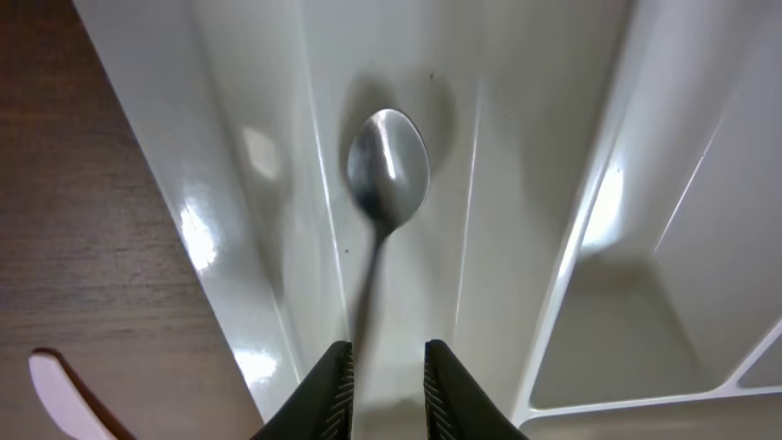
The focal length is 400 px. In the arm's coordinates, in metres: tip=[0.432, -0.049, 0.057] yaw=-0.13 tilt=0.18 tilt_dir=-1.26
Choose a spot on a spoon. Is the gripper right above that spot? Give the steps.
Spoon: at (386, 153)
Spot straight below the gripper: (377, 218)
Error right in the picture ≈ 0.003 m
Error up in the picture ≈ 0.026 m
Picture right, in the arm's axes = (cos(yaw), sin(yaw)) = (cos(-0.13), sin(-0.13)) = (0.992, -0.130)
Picture up, in the arm's axes = (-sin(yaw), cos(yaw)) = (0.130, 0.992)
Move = error right × picture right + error up × picture up = 0.003 × (0.992, -0.130) + 0.026 × (0.130, 0.992) = (0.006, 0.025) m
New position = tip + move = (0.432, -0.049) + (0.006, 0.025) = (0.438, -0.024) m
Distance to move = √(0.006² + 0.025²) = 0.026 m
Lined up (within 0.02 m)? 0.026 ≥ 0.02, so no
